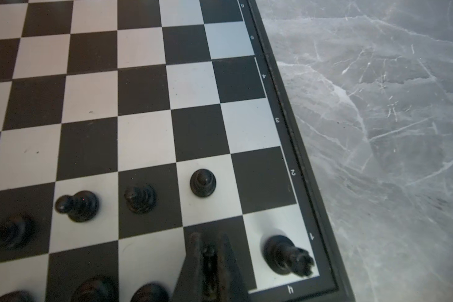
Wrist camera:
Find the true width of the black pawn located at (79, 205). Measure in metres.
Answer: I'd say 0.021 metres.
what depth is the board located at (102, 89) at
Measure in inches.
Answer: 5.8 inches or so.
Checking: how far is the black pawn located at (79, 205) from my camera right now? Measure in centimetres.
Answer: 10.8 centimetres or so.
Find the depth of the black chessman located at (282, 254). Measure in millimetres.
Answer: It's 106 millimetres away.
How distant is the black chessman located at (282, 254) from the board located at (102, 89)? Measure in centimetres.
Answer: About 14.9 centimetres.
